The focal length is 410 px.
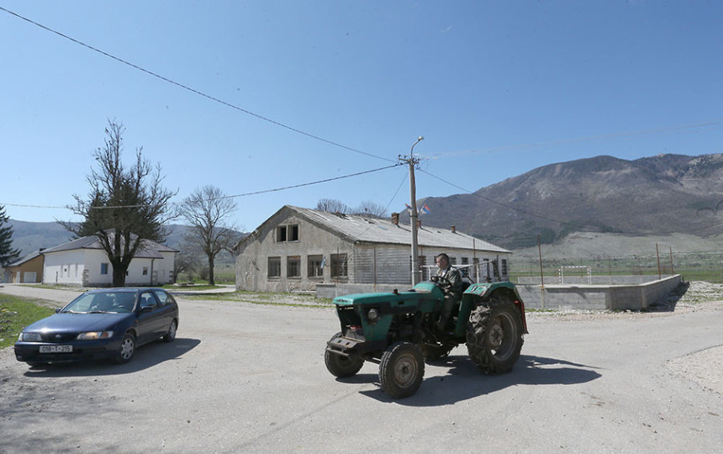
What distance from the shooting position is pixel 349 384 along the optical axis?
590 cm

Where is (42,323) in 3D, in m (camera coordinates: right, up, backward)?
(-5.64, -1.70, -7.26)

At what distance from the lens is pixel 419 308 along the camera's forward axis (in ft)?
19.5

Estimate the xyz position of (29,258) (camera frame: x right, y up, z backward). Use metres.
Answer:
(-43.89, -4.17, -54.38)

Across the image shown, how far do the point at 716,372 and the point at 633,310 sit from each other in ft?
33.5

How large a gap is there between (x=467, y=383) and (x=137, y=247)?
3280 centimetres

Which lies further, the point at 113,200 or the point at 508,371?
the point at 113,200

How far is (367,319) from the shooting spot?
5445mm

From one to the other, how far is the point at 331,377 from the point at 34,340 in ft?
16.6

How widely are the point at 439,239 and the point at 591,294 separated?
21.4 metres

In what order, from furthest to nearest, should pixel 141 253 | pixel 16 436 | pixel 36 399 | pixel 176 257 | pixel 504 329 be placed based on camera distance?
1. pixel 176 257
2. pixel 141 253
3. pixel 504 329
4. pixel 36 399
5. pixel 16 436

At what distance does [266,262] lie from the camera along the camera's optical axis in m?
32.0

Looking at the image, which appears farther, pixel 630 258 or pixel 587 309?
pixel 630 258

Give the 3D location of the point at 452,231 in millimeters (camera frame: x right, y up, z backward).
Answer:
(10428, -529, -46969)

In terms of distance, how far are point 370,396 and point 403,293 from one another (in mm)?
1431

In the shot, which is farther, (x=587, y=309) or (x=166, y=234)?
(x=166, y=234)

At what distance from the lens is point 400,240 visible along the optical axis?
30219 mm

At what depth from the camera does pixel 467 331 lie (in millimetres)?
6035

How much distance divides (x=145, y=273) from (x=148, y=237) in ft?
53.0

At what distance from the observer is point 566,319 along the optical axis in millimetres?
13312

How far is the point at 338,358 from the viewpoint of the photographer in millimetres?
6160

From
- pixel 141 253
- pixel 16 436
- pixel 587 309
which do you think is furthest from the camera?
pixel 141 253

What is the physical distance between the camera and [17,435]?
13.6 feet
